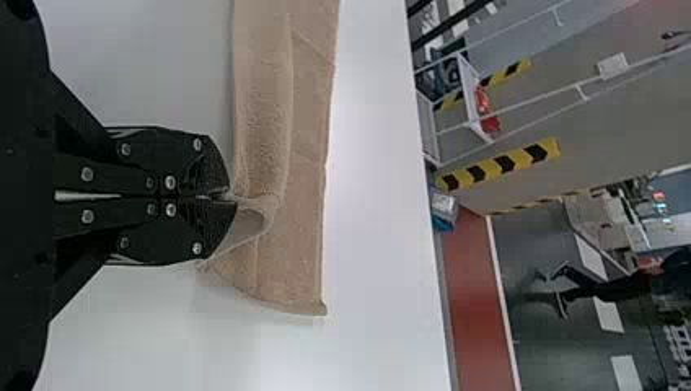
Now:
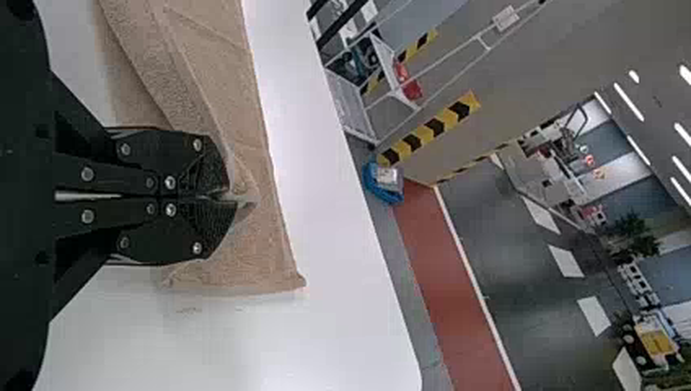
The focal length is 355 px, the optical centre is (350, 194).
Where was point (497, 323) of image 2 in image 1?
[521, 372]
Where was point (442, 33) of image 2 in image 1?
[535, 66]
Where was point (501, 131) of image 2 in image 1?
[574, 181]
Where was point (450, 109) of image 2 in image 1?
[525, 151]
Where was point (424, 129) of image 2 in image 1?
[492, 163]
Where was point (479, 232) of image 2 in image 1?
[523, 269]
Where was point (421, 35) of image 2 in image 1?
[512, 62]
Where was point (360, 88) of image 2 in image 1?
[434, 105]
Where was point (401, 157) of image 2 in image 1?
[461, 185]
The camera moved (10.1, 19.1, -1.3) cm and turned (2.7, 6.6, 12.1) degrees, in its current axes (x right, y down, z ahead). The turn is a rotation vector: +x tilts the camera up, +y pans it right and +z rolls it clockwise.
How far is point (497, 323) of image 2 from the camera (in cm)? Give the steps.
Match in image 1: (521, 372)
Lens distortion: small
With the camera's turn undone = (521, 372) rotated by (-2.7, -6.6, -12.1) degrees = (510, 348)
Disparity in y = 348 − 323 = 25 px
Pixels from centre = 348 − 194 = 154 px
Depth = (focal length × move down − pixels from centre × move ahead) / disparity = (355 × 19.1 − 154 × (-1.3)) / 25 = (6780.5 − (-200.2)) / 25 = 6980.7 / 25 = 279.2 cm
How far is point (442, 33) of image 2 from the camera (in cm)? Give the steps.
Match in image 1: (535, 66)
Lens distortion: small
With the camera's turn undone = (535, 66) rotated by (-2.7, -6.6, -12.1) degrees = (457, 61)
Disparity in y = 61 − 33 = 28 px
Pixels from centre = 61 − 194 = -133 px
Depth = (focal length × move down − pixels from centre × move ahead) / disparity = (355 × 19.1 − (-133) × (-1.3)) / 28 = (6780.5 − 172.9) / 28 = 6607.6 / 28 = 236.0 cm
